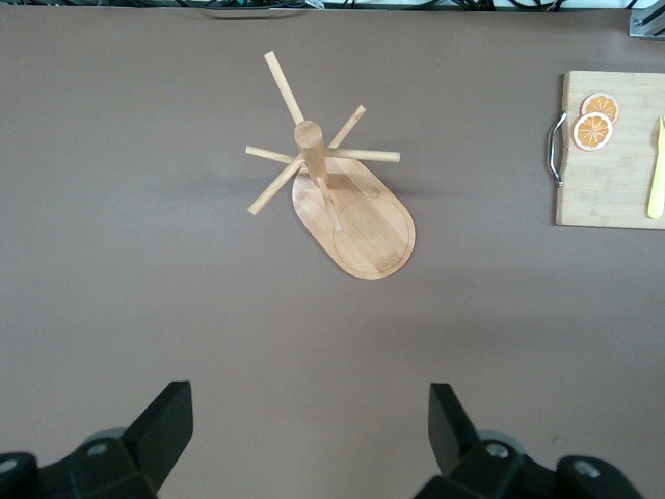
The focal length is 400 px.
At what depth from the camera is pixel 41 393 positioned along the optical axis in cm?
64.8

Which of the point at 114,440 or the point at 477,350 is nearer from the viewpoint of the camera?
the point at 114,440

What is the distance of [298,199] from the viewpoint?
0.632 m

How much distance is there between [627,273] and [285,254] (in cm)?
55.3

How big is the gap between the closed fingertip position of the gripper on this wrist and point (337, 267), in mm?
481

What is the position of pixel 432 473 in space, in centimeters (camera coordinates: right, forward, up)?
(15.9, 65.7, -36.1)

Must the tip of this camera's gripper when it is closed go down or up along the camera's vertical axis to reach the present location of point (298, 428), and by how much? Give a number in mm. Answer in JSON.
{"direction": "down", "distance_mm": 222}

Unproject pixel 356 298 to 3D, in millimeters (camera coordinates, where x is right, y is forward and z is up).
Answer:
(34, 645, -72)

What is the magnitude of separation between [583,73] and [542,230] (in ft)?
0.814

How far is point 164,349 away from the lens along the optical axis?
0.646m

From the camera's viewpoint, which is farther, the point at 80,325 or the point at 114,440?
the point at 80,325

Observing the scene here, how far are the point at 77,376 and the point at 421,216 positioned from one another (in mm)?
612

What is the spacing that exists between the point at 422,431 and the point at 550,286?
1.030 ft

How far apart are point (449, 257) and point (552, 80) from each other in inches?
12.75

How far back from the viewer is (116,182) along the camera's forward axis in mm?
635

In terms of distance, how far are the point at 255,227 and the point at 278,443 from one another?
35.3 cm

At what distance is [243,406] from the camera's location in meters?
0.651

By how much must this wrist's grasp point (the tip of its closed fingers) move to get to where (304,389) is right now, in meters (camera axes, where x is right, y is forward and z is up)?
(-0.040, 0.486, -0.157)

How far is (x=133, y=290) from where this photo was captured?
642 millimetres

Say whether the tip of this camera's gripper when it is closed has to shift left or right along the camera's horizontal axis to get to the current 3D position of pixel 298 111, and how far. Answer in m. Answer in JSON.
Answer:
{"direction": "left", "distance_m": 0.025}

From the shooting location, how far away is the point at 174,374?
2.126 ft

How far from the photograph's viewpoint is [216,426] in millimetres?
652

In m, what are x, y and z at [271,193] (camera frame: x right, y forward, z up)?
(-0.063, 0.398, 0.059)

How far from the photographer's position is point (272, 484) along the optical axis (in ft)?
2.155

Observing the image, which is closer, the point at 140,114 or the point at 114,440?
the point at 114,440
